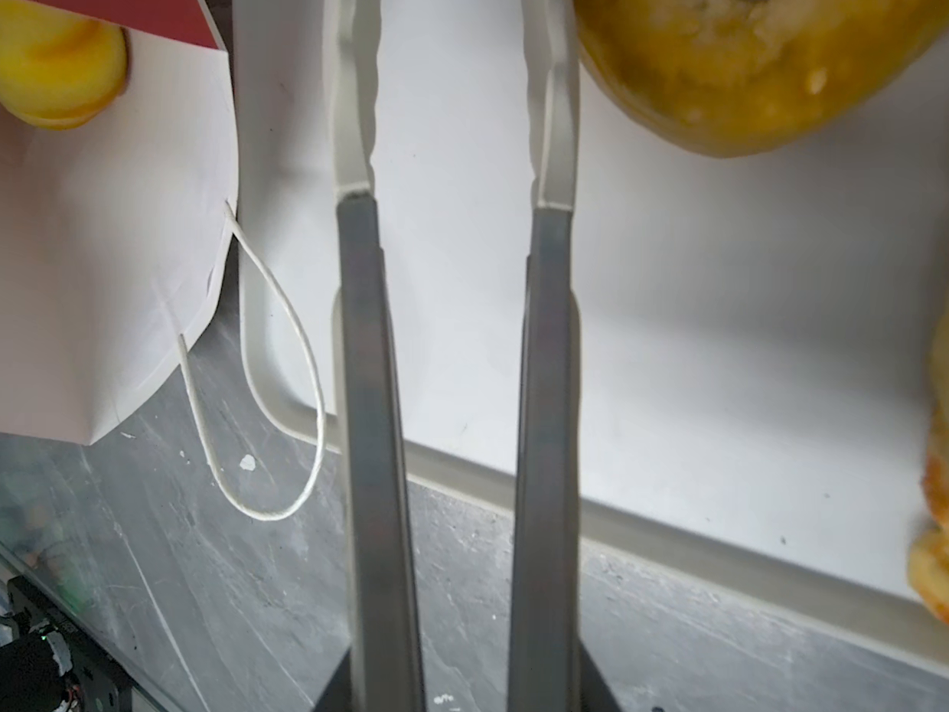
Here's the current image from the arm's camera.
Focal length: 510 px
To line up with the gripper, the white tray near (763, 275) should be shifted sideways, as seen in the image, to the left.
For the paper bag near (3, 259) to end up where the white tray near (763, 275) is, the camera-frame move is 33.0 cm right, 3.2 cm down and 14.0 cm back.
